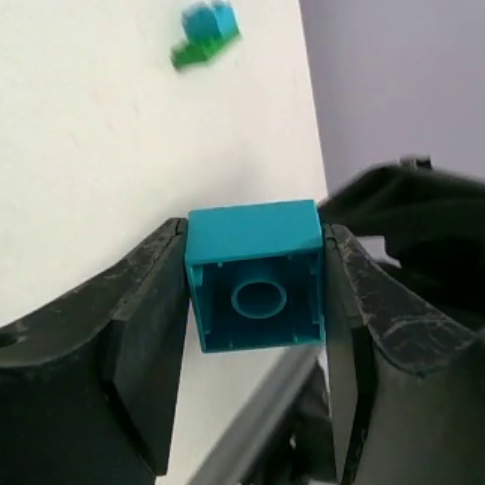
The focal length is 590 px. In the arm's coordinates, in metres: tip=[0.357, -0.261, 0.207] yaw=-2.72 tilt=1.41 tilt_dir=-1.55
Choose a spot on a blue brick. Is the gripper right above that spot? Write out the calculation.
Blue brick: at (253, 254)
Where the gripper would land: (257, 235)
Gap right in the picture ≈ -0.015 m
Gap up in the picture ≈ -0.006 m
Picture right, in the arm's axes = (cos(yaw), sin(yaw)) = (cos(-2.72), sin(-2.72)) = (-0.912, -0.409)
Picture up, in the arm's axes = (-sin(yaw), cos(yaw)) = (0.409, -0.912)
Move = gap right * picture right + gap up * picture up = -0.015 * (-0.912, -0.409) + (-0.006) * (0.409, -0.912) = (0.011, 0.012) m
Target = tip + move = (0.357, -0.261) + (0.011, 0.012) = (0.368, -0.249) m
Length of the move = sqrt(0.011^2 + 0.012^2) = 0.016 m
Lined up (within 0.02 m)? 0.016 < 0.02, so yes
